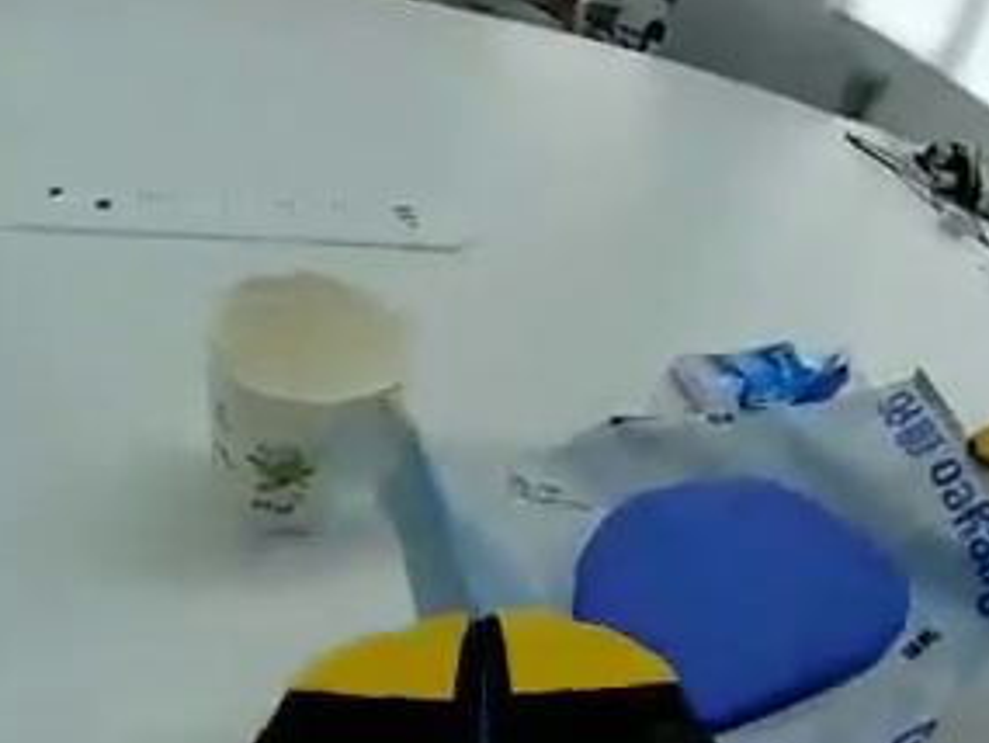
In a coordinate system for this image where y increases upward, would the power strip get a higher y value than the paper cup?
[a] no
[b] yes
b
To carry something from the power strip over to the paper cup, which direction in the camera image does the arm travel, left or right?
[a] right
[b] left
a
To hold on to the power strip for as long as possible while panning, which way should the camera go, left or right?
[a] right
[b] left
b
Moving the paper cup which way, left or right, would make it less off-centre in the picture?
[a] right
[b] left
a
With y pointing up, when moving the mouse from the paper cup to the power strip, is the vertical offset negative or positive?
[a] positive
[b] negative
a
